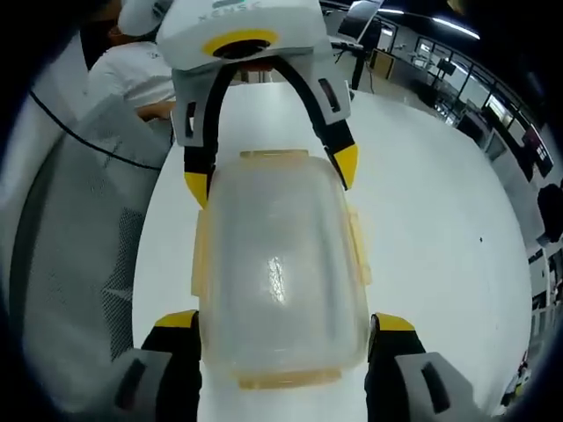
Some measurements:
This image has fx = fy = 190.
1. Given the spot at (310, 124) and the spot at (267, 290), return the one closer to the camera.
The spot at (267, 290), by the look of it.
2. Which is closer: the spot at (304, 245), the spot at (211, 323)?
The spot at (211, 323) is closer to the camera.
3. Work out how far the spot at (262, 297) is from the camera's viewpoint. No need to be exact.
Roughly 13cm.
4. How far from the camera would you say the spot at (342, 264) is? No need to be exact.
I'd say 15cm.
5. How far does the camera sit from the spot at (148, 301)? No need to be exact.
16cm.
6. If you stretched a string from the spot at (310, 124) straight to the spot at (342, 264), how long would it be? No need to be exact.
It's about 27cm.
